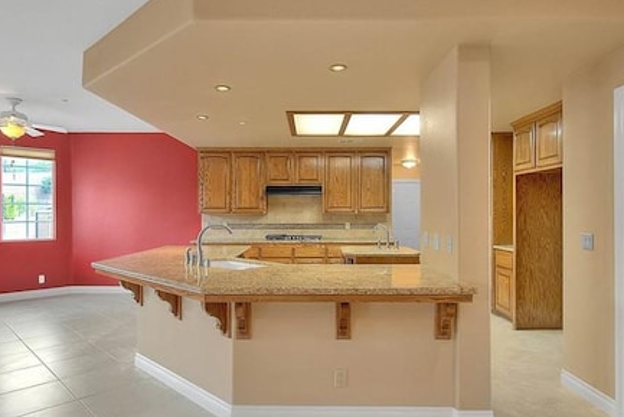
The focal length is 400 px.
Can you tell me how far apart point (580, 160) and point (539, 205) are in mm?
1612

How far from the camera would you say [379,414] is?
245 cm

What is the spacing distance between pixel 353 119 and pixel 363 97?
32.0 inches

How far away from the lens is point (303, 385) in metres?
2.49

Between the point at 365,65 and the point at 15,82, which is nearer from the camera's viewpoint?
the point at 365,65

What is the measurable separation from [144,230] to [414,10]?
5603 millimetres

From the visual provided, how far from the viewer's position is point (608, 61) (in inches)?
103

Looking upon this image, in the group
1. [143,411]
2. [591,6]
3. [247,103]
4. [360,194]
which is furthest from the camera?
[360,194]

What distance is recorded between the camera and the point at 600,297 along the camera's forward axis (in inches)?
106

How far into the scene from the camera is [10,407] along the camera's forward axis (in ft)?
8.87

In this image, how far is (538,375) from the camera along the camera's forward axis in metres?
3.22

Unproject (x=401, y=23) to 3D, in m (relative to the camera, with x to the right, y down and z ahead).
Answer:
(0.48, -0.98, 2.12)

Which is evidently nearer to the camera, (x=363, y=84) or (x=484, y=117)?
(x=484, y=117)

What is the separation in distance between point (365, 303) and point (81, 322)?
13.0 feet

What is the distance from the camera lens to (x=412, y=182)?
300 inches

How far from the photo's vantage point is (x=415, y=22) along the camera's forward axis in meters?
2.11

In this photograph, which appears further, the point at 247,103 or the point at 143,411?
the point at 247,103

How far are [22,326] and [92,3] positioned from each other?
3985 millimetres

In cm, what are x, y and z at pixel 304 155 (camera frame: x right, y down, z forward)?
(-11, -80, 592)

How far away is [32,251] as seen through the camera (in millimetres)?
6059

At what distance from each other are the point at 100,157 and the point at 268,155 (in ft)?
9.24

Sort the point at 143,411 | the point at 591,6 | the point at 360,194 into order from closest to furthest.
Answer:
the point at 591,6
the point at 143,411
the point at 360,194

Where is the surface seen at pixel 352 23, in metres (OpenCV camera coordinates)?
(0.21, -0.98, 2.10)
